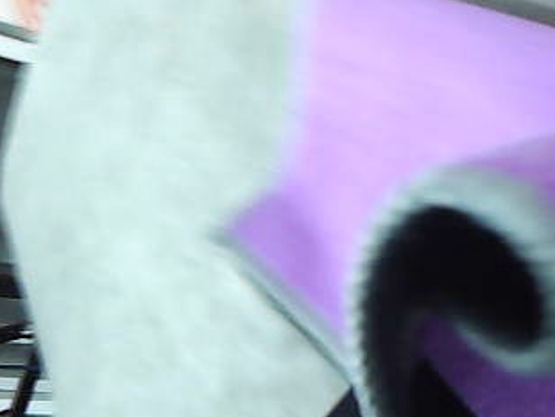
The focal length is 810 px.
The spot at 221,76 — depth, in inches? Somewhere near 14.8 in.
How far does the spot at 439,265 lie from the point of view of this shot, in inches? Close to 4.2 in.
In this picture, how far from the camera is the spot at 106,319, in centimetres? It's roughly 45.7 cm from the lens.
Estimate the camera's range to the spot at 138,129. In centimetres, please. Around 46.9 cm.
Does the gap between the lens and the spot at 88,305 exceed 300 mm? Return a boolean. True
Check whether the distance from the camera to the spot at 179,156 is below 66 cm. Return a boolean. True
